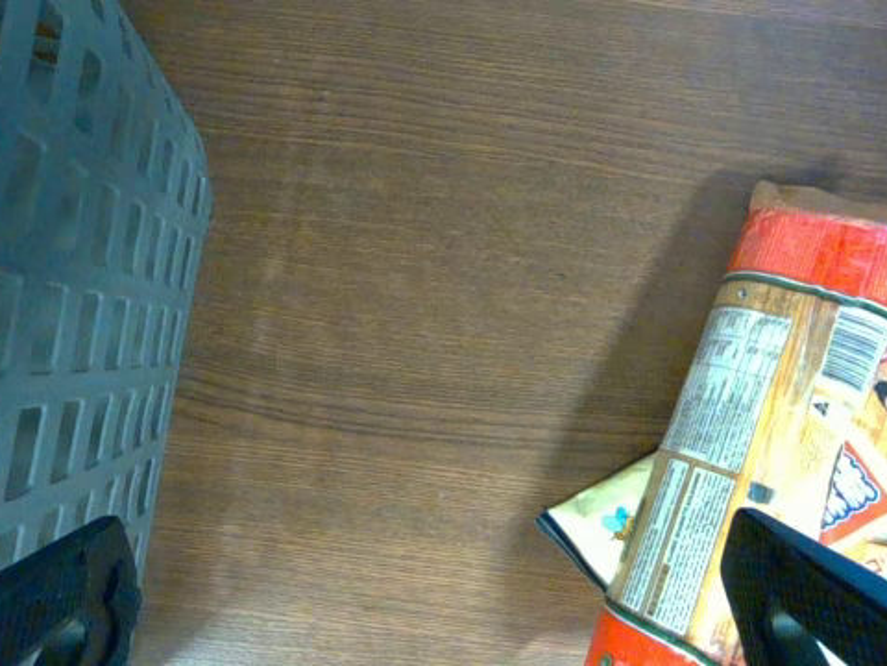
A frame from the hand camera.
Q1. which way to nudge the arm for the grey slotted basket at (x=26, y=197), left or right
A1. Left.

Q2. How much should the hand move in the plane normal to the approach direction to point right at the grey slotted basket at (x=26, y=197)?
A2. Left 4.8 in, then up 1.2 in.

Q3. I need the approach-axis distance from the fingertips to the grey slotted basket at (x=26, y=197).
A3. 4.2 in.

